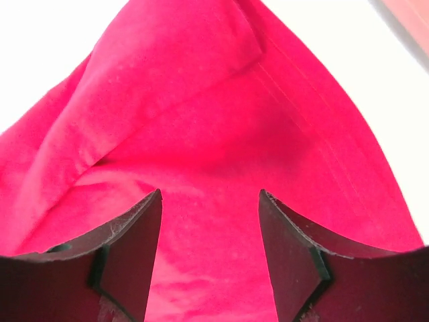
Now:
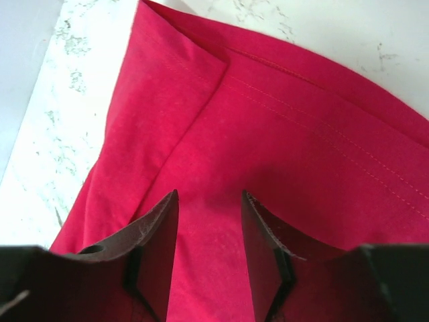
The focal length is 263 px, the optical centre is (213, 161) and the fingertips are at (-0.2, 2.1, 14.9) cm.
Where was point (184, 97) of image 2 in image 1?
[212, 67]
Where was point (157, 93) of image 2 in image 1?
[187, 51]
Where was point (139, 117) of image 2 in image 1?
[155, 64]
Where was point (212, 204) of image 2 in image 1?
[200, 171]
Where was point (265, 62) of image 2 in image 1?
[297, 69]
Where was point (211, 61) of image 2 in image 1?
[253, 45]
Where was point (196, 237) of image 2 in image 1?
[173, 196]
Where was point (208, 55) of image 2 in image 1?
[253, 39]
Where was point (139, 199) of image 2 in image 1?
[117, 143]
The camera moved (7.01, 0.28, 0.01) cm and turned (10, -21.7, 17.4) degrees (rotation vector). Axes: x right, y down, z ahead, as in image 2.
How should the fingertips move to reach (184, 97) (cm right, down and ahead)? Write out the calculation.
In image 1: (212, 67)
Lens distortion: small
Corrected for the turn = (212, 67) rotated by (-10, 21.7, -17.4) degrees = (290, 102)
Shift in x = 290 − 184 = 106 px
Pixels from centre = 290 − 213 = 77 px
Depth = (focal length × move right − pixels from centre × move ahead) ÷ shift = (263 × 7.01 − 77 × 0.01) ÷ 106 = (1843.63 − 0.77) ÷ 106 = 1842.86 ÷ 106 = 17.4 cm
Right of the camera = (x − centre x) × depth ÷ focal length = (184 − 213) × 17.4 ÷ 263 = -1.9 cm
Down from the camera = (y − centre y) × depth ÷ focal length = (97 − 161) × 17.4 ÷ 263 = -4.2 cm
Offset = (right, down, depth) − fingertips = (-1.9, -4.2, 17.4) − (-0.2, 2.1, 14.9) = (-1.7, -6.3, 2.5) cm
Between the fingers? no
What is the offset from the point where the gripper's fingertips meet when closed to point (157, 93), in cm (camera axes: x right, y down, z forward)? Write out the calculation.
In image 1: (187, 51)
Lens distortion: small
Corrected for the turn = (187, 51) rotated by (-10, 21.7, -17.4) degrees = (262, 98)
Shift in x = 262 − 157 = 105 px
Pixels from centre = 262 − 213 = 49 px
Depth = (focal length × move right − pixels from centre × move ahead) ÷ shift = (263 × 7.01 − 49 × 0.01) ÷ 105 = (1843.63 − 0.49) ÷ 105 = 1843.14 ÷ 105 = 17.6 cm
Right of the camera = (x − centre x) × depth ÷ focal length = (157 − 213) × 17.6 ÷ 263 = -3.7 cm
Down from the camera = (y − centre y) × depth ÷ focal length = (93 − 161) × 17.6 ÷ 263 = -4.6 cm
Offset = (right, down, depth) − fingertips = (-3.7, -4.6, 17.6) − (-0.2, 2.1, 14.9) = (-3.5, -6.7, 2.7) cm
Between the fingers? no
